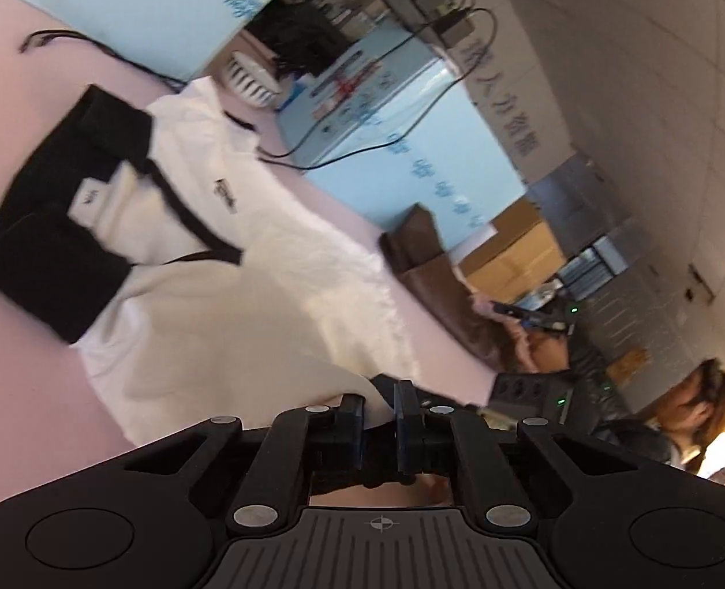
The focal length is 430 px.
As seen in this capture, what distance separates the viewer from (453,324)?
0.76 meters

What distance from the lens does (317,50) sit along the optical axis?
0.94 meters

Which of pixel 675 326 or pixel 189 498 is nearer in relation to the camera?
pixel 189 498

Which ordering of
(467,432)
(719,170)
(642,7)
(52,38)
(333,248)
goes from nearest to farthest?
1. (467,432)
2. (52,38)
3. (333,248)
4. (642,7)
5. (719,170)

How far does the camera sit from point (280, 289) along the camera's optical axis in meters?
0.38

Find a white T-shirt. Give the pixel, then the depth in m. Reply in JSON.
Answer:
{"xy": [244, 303], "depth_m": 0.336}

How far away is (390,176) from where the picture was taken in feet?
2.39

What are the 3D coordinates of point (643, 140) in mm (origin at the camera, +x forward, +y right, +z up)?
(3528, 2871, 1579)

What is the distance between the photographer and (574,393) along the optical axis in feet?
1.16

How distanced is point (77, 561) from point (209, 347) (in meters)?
0.24

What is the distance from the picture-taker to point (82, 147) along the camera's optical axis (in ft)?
0.87

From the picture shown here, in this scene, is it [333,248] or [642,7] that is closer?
[333,248]

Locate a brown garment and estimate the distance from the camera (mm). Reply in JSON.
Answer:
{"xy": [429, 268], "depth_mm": 726}

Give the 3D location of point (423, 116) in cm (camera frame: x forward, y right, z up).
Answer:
(63.7, 9.4, 28.1)

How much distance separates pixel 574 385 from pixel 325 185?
49.8cm

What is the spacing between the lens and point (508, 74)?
481.8cm

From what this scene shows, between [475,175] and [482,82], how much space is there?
4921mm

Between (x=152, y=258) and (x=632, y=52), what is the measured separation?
3.78 meters

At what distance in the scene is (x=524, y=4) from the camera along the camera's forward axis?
3.70 meters
